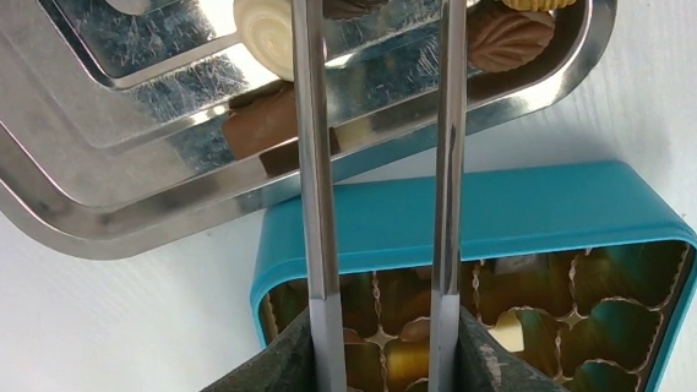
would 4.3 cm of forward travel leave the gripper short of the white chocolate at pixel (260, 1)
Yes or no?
yes
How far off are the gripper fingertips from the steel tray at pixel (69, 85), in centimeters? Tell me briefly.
approx 16 cm
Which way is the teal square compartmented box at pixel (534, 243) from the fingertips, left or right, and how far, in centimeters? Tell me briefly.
Approximately 6 cm to the right.
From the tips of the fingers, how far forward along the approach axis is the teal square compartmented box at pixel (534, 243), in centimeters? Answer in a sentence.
The teal square compartmented box at pixel (534, 243) is 5 cm ahead.
